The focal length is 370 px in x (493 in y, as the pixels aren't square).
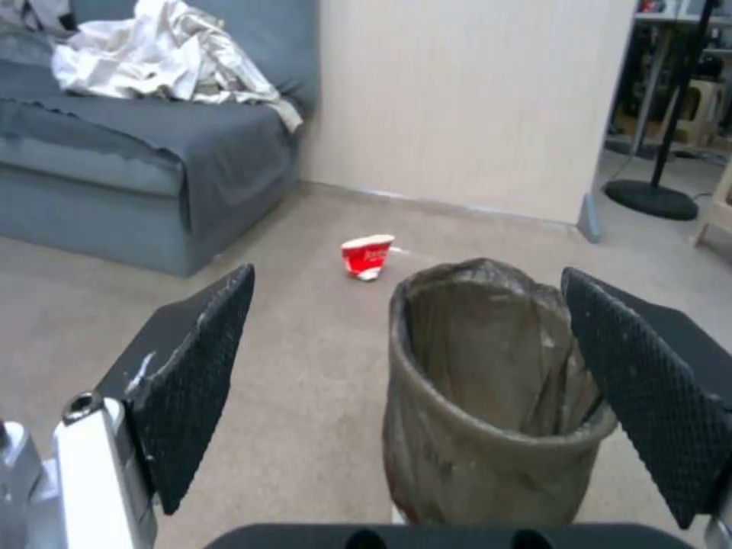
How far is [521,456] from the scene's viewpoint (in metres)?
0.310

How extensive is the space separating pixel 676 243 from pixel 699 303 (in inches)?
18.35

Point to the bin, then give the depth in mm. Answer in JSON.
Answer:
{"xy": [488, 396], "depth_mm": 536}

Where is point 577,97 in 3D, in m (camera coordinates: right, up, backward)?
(0.768, 0.491, -1.361)

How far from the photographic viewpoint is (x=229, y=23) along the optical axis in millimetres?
1284

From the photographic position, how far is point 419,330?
1.649 ft

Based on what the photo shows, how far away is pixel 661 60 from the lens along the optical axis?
2.704 meters

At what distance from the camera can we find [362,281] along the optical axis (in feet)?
3.385

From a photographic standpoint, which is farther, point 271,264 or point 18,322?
point 271,264

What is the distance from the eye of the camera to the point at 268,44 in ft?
4.293

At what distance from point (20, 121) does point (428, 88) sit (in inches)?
47.93

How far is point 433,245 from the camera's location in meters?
1.247

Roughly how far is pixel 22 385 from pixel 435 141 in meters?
1.322

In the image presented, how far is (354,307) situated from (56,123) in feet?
2.543

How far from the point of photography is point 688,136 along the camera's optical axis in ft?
10.763

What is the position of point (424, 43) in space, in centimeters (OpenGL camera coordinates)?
(21.1, 64.5, -137.5)

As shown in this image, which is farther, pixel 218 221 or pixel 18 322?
pixel 218 221

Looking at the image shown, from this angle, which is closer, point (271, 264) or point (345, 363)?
point (345, 363)
